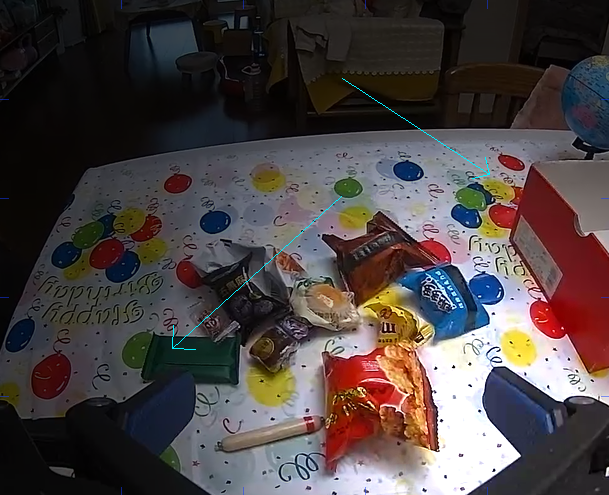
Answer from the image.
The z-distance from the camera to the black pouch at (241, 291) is 42.8 centimeters.
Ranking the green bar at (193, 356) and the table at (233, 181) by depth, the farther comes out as the table.
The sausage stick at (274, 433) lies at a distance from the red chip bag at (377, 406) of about 9.1 centimeters.
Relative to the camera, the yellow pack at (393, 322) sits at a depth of 40.3 centimeters.
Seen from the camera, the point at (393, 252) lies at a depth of 46.0 centimeters.
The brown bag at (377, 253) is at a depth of 46.0 centimeters.
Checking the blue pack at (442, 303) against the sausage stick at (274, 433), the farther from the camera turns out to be the blue pack.
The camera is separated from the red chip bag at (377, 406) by 31.6 centimeters.
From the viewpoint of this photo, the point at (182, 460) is 34.0 centimeters away.
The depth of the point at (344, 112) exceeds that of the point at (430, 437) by 190.7 centimeters.
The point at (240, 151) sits 70.6 centimeters from the camera.
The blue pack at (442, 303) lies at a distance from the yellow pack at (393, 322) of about 5.5 centimeters.
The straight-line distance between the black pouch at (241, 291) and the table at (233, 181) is 25.4 centimeters.
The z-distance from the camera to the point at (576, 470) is 6.7 centimeters.
